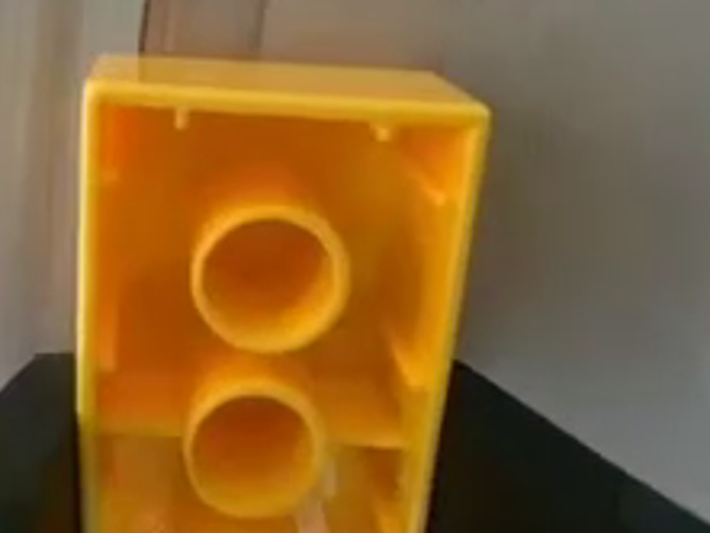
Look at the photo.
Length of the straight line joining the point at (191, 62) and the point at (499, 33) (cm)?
3.0cm
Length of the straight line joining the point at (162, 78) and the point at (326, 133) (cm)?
1.5cm
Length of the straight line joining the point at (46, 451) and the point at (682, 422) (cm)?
7.3cm
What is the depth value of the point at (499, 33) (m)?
0.105m
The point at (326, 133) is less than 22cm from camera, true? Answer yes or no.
yes
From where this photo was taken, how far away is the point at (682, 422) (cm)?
12.3cm
